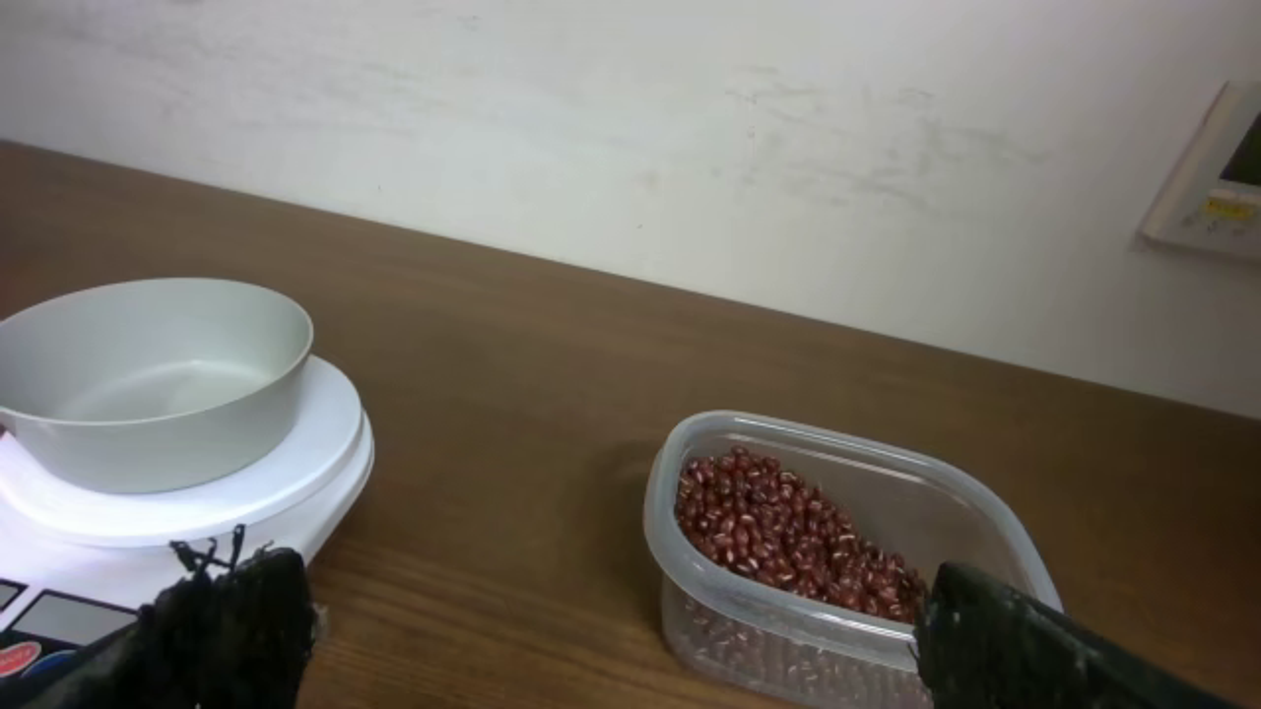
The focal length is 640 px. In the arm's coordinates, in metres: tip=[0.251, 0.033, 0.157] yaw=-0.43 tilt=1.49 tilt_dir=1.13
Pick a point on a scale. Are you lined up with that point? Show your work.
Scale: at (89, 562)
Spot straight below the gripper: below the picture
Gap right in the picture ~ -0.189 m
Gap up in the picture ~ 0.107 m
Picture right, in the arm's axes = (cos(yaw), sin(yaw)) = (cos(-0.43), sin(-0.43)) = (0.909, -0.417)
Picture up, in the arm's axes = (-sin(yaw), cos(yaw)) = (0.417, 0.909)
Move = gap right * picture right + gap up * picture up = -0.189 * (0.909, -0.417) + 0.107 * (0.417, 0.909) = (-0.127, 0.176) m
New position = tip + move = (0.251, 0.033) + (-0.127, 0.176) = (0.124, 0.209) m
Distance to move = sqrt((-0.127)**2 + 0.176**2) = 0.217 m
Lined up (within 0.02 m)? 0.217 >= 0.02, so no
